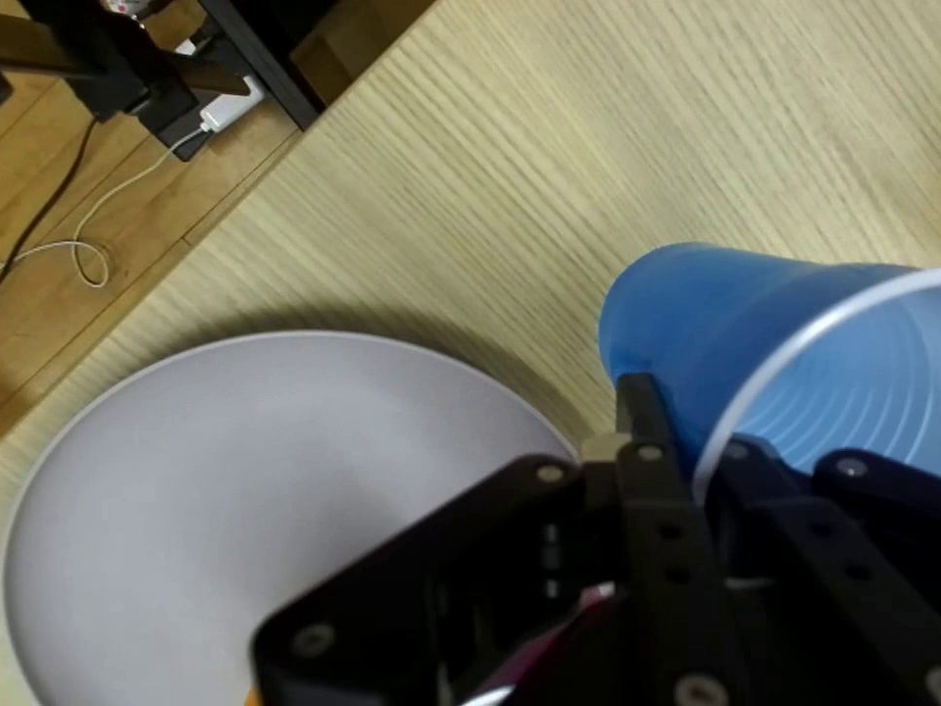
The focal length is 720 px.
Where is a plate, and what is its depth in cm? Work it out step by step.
Pixel: (256, 459)
Endpoints: (18, 664), (435, 352)
Size in the image = √((435 - 18)² + (664 - 352)²) = 521 px
True size ≈ 23.3 cm
Depth = focal length · true size / size in the image = 720 · 23.3 / 521 = 32.2 cm
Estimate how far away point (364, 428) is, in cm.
30.1
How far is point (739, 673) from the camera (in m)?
0.072
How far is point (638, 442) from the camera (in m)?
0.132
